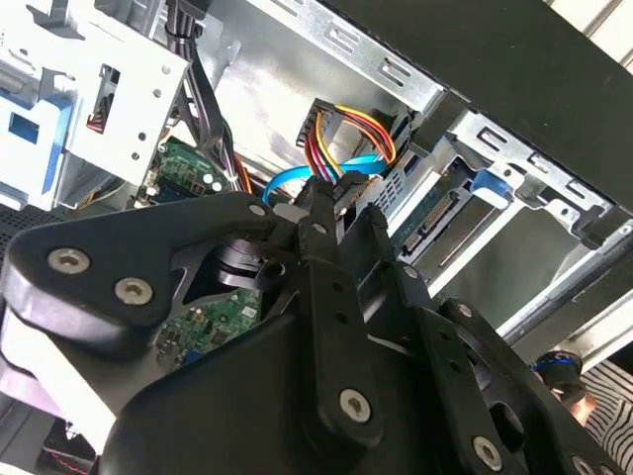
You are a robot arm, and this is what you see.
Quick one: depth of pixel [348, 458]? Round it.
6 centimetres.

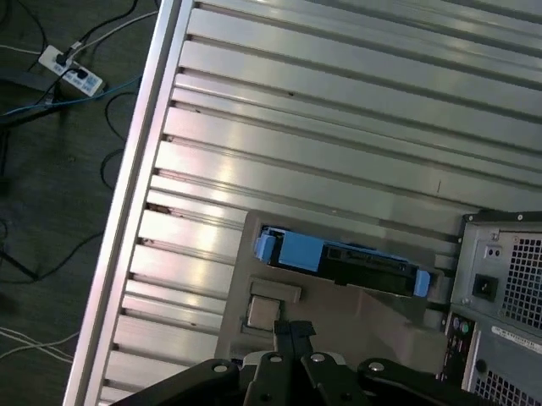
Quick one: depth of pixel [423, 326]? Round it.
24 centimetres.

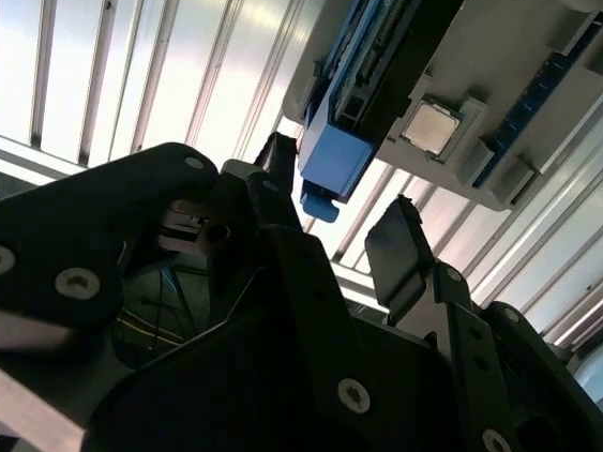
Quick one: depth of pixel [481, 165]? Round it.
31 centimetres.

